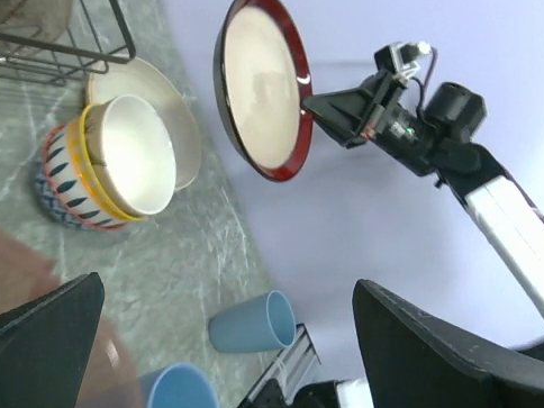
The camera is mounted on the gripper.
In the frame, are the gripper jaws left or right of the plate at (262, 76)? Answer: Left.
If I nudge the gripper to the left, will it move away from the blue cup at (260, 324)? Answer: Yep.
